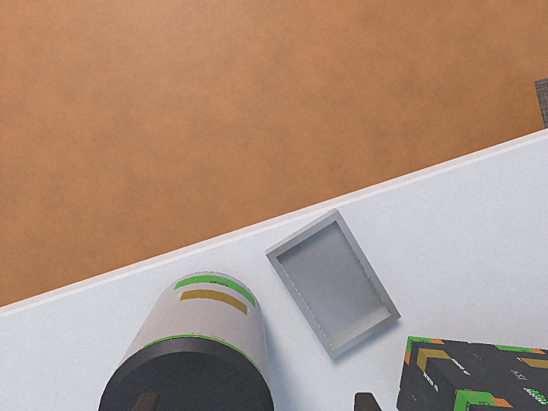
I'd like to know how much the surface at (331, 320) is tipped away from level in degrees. 0
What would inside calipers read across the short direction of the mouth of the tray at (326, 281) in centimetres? 4
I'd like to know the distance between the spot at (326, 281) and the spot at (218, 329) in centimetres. 11
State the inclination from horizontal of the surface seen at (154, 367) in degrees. 0
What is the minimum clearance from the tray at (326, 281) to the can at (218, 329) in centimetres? 2
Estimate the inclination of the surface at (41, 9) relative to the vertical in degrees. 90
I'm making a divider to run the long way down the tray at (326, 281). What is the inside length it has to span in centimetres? 7
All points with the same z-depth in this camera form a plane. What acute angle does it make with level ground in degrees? 8
